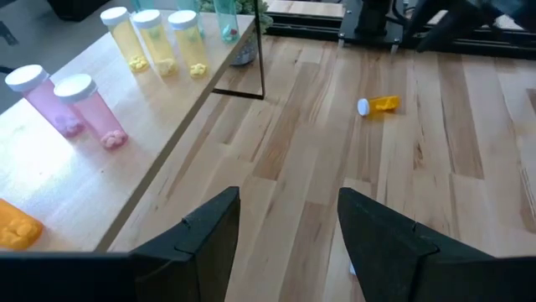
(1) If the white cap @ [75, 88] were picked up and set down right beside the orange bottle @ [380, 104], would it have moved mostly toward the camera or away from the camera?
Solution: away from the camera
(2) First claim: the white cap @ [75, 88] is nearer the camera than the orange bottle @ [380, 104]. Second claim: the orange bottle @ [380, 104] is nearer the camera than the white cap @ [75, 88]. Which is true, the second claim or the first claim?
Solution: the first claim
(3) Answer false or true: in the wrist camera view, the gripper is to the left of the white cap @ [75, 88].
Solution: false
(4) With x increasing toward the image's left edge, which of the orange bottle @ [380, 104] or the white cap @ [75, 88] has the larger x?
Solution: the white cap
